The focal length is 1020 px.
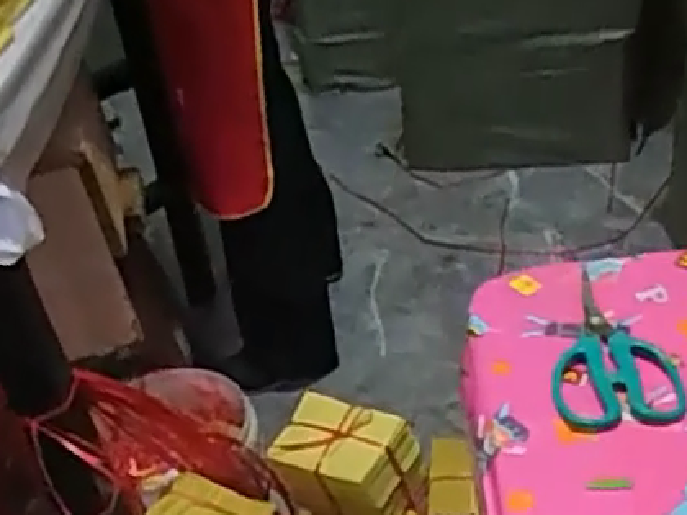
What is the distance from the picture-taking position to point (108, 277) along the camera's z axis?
1.39 meters

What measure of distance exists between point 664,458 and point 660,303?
0.530 feet

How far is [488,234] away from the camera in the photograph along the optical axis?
7.009ft

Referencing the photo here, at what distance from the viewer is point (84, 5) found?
5.012 feet

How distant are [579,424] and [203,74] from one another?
122.9 cm

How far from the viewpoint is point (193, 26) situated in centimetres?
167.5

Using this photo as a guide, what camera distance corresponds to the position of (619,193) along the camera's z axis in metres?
2.17

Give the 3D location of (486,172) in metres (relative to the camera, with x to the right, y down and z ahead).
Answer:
(0.336, -0.195, 2.362)

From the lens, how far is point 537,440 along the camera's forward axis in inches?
24.73

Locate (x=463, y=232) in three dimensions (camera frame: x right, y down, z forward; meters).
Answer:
(0.260, -0.051, 2.173)

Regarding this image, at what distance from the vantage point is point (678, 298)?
0.73 meters

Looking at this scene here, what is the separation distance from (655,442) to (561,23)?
1.68 meters

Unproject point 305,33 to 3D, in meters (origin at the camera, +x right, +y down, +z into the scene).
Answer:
(-0.096, -0.590, 2.753)

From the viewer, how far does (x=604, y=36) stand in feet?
6.87

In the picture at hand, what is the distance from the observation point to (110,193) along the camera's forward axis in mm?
1485

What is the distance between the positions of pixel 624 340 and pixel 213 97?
117.7cm
